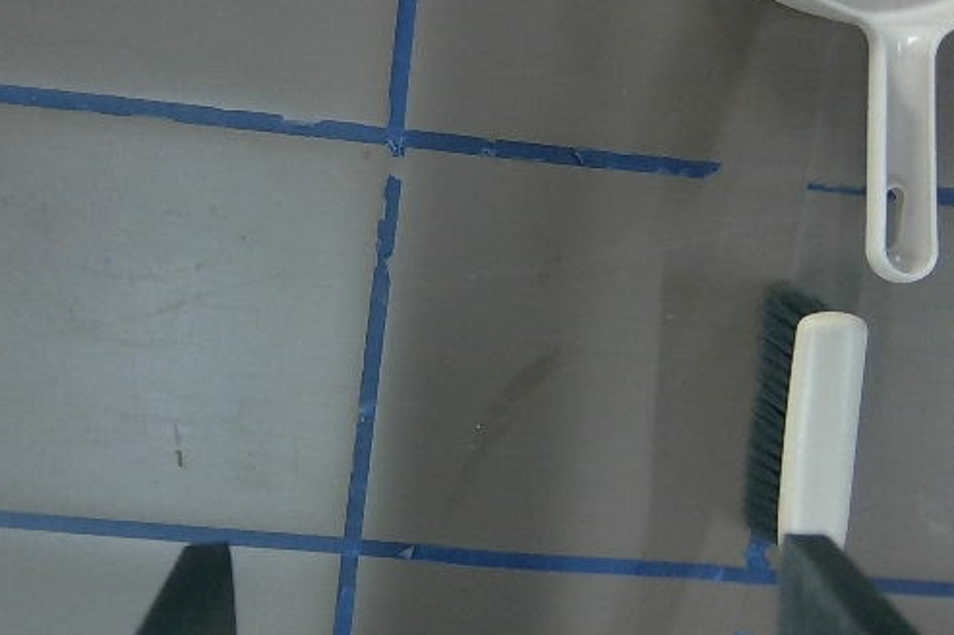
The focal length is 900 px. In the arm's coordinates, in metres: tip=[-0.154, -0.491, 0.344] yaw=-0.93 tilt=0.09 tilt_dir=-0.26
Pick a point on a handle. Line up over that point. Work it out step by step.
Handle: at (900, 217)
Going straight down, the gripper lands at: (417, 304)
Offset right in the image ≈ 0.235 m
Offset up in the image ≈ 0.046 m
Image right, in the arm's axes = (cos(yaw), sin(yaw)) = (cos(-0.93), sin(-0.93)) = (0.598, -0.802)
Image up, in the arm's axes = (-sin(yaw), cos(yaw)) = (0.802, 0.598)
Move = offset right · image right + offset up · image up = 0.235 · (0.598, -0.802) + 0.046 · (0.802, 0.598) = (0.177, -0.161) m
New position = tip + move = (-0.154, -0.491) + (0.177, -0.161) = (0.023, -0.652) m
Length of the move = √(0.177² + (-0.161)²) = 0.239 m
Lined up already (within 0.02 m)? 0.239 ≥ 0.02, so no
